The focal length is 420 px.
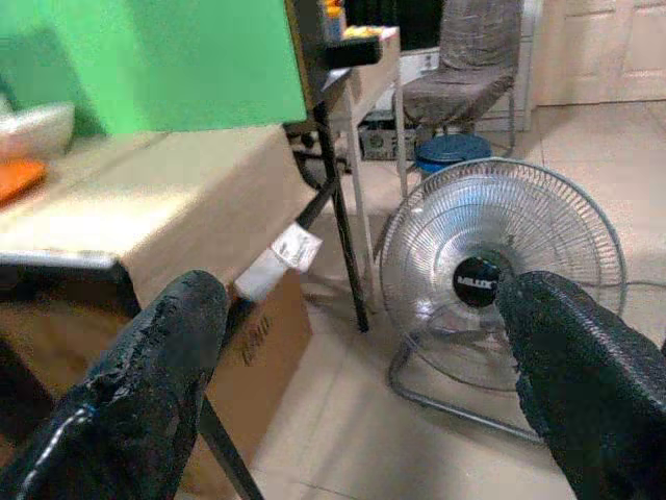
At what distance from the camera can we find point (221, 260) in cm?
47.8

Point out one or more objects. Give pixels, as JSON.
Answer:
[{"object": "blue bin", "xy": [457, 154]}, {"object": "chair", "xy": [457, 64]}]

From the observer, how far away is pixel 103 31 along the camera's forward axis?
629 mm

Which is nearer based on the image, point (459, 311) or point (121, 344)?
point (121, 344)

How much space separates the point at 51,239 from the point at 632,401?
480 millimetres

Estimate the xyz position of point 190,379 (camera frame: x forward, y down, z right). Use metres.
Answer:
(0.076, 0.024, -0.026)

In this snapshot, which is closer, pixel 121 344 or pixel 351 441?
pixel 121 344

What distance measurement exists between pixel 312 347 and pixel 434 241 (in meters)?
0.497

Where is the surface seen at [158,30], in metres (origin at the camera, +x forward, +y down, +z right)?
(0.597, -0.305, -0.247)

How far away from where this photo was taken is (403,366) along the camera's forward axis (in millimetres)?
1045

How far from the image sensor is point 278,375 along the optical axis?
964 millimetres

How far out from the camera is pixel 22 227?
1.497 ft

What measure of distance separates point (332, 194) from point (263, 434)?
1.837 feet

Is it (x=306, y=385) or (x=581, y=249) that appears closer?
(x=581, y=249)

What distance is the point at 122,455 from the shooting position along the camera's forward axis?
2.38 inches

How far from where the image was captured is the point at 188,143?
1.980 feet

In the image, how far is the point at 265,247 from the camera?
21.90 inches

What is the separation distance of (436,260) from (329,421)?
0.441 metres
